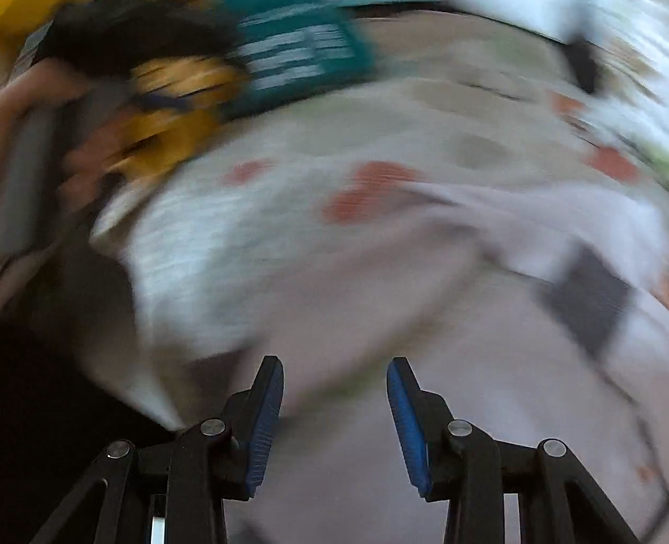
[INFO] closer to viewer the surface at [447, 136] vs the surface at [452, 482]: surface at [452, 482]
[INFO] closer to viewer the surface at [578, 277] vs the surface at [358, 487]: surface at [358, 487]
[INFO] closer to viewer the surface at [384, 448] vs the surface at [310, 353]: surface at [384, 448]
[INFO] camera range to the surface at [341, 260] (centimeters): 22.5
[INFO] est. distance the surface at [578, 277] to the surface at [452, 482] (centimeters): 23.2
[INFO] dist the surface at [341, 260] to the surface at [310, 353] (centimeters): 7.0
